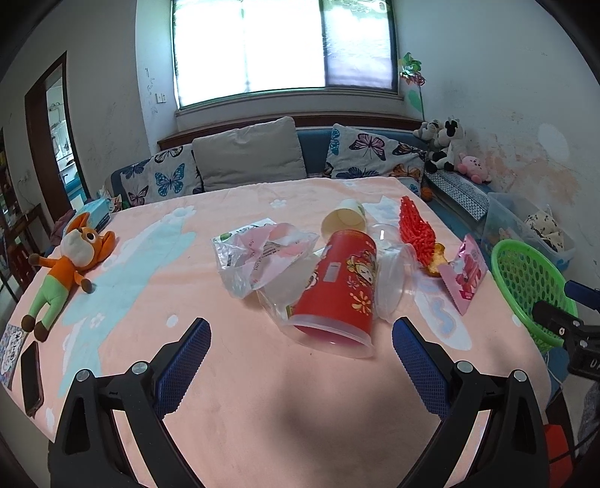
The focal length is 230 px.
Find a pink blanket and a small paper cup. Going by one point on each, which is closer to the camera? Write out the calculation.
Pink blanket: at (262, 393), depth ~ 19.8 cm
Small paper cup: at (343, 222), depth ~ 35.2 cm
Compare the depths: 19.8 < 35.2
Answer: pink blanket
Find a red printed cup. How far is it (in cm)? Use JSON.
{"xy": [337, 289], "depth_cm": 19.1}
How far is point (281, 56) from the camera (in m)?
1.461
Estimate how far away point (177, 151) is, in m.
1.125
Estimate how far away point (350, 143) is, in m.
1.149
